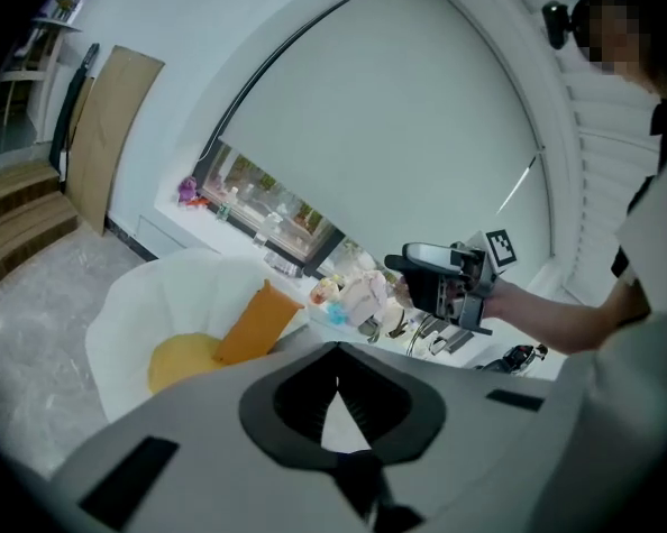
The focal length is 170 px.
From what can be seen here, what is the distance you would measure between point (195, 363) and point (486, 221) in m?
1.944

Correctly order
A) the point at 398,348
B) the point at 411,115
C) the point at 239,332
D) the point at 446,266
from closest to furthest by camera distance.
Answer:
the point at 446,266
the point at 239,332
the point at 411,115
the point at 398,348

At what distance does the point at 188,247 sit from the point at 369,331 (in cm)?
118.6

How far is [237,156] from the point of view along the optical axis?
37.94 inches

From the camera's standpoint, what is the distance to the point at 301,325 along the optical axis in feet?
2.551

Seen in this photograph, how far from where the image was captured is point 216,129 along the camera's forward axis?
654 millimetres

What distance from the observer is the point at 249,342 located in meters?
0.594

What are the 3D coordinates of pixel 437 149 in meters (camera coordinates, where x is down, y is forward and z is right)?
(-0.700, 0.792, 0.620)

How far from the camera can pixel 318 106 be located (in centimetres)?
67.0

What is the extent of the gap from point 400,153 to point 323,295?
94.9 cm

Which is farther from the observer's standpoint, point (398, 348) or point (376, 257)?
point (398, 348)

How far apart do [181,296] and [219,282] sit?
0.548 ft

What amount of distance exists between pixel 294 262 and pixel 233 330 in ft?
2.082

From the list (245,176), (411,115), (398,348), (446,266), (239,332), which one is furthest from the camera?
(398,348)

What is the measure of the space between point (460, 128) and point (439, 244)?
801 mm

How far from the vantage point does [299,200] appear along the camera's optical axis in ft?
3.932

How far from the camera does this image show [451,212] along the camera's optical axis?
986 mm

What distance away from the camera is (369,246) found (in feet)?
3.492

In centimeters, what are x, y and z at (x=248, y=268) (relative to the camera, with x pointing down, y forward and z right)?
(1.1, 71.6, -37.8)

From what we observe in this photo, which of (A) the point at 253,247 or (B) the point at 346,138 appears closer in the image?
(B) the point at 346,138

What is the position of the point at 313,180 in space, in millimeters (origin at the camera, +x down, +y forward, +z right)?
(-470, 856, -109)

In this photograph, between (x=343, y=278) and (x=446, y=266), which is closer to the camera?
(x=446, y=266)

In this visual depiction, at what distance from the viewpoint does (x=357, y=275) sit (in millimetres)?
1235
